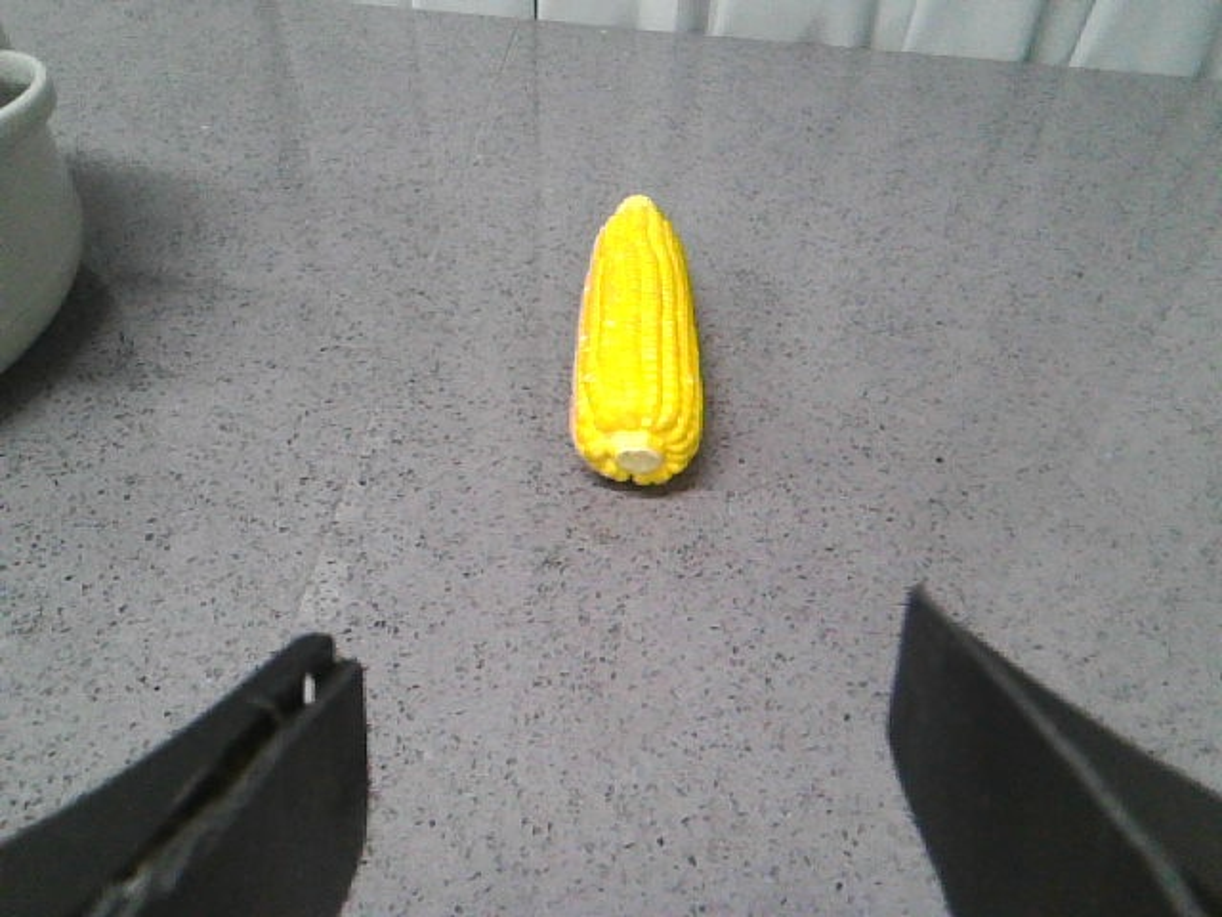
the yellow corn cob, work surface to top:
1.8 inches
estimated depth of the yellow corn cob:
13.5 inches
